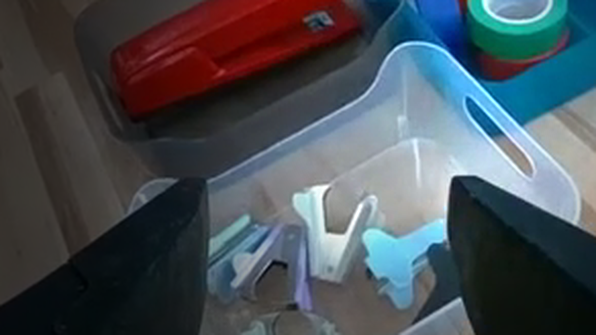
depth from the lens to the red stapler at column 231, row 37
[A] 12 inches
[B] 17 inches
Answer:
[B]
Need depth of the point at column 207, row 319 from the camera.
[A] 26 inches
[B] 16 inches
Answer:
[B]
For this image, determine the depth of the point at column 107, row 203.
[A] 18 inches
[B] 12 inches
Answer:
[A]
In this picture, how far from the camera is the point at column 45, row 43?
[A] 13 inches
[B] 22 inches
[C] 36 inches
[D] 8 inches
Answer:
[B]
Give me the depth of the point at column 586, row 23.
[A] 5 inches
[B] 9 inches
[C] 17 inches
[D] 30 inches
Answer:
[C]
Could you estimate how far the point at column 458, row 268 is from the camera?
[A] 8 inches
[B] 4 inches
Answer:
[B]
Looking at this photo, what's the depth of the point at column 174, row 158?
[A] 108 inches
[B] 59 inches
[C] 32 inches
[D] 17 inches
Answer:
[D]
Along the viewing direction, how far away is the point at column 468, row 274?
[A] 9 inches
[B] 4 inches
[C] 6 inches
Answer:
[B]
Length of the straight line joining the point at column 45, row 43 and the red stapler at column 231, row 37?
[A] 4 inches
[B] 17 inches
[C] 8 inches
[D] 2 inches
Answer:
[C]
